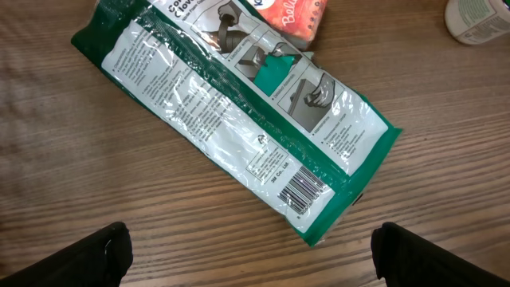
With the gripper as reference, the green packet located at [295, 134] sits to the right.
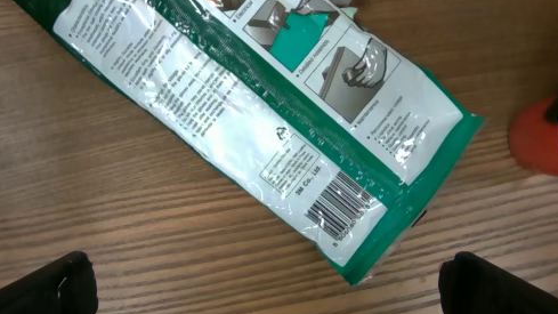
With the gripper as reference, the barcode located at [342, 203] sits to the right.
